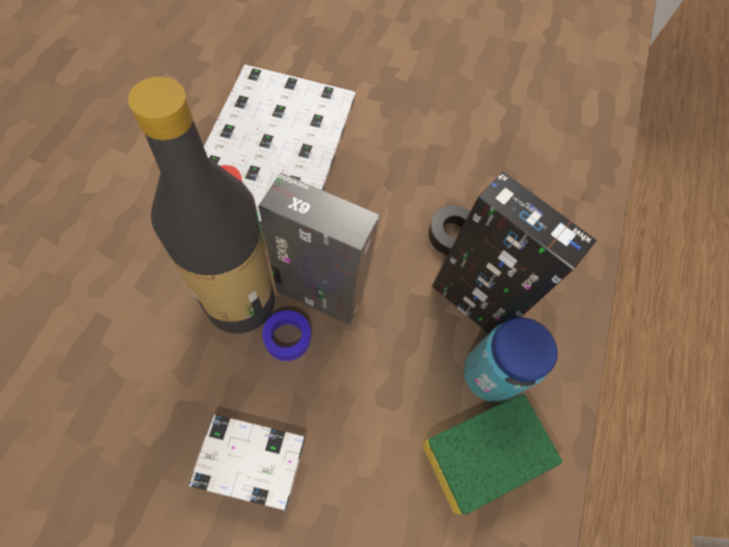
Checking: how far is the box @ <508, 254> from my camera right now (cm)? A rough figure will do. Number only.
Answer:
42
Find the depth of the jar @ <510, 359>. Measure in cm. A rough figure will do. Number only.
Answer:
43
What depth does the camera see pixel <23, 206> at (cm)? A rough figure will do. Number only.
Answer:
57
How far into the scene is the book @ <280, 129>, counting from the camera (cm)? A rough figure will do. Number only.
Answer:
62
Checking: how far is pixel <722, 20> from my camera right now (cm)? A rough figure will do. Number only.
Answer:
200
